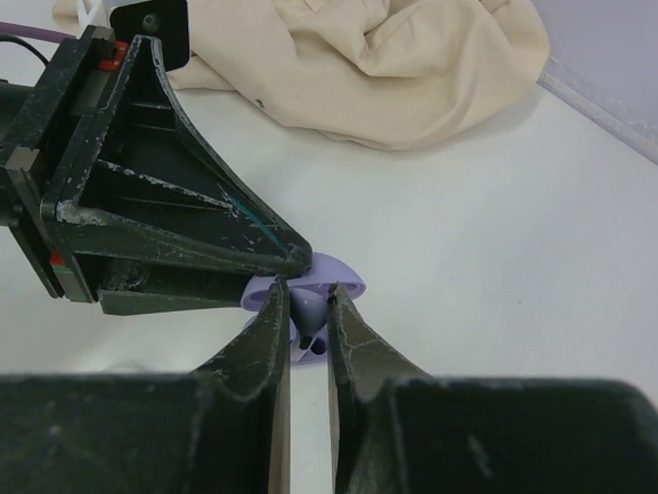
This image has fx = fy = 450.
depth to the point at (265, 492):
6 centimetres
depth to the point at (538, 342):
37 centimetres
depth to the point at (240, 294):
17 centimetres
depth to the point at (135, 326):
32 centimetres
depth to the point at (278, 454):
6 centimetres
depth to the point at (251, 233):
16 centimetres
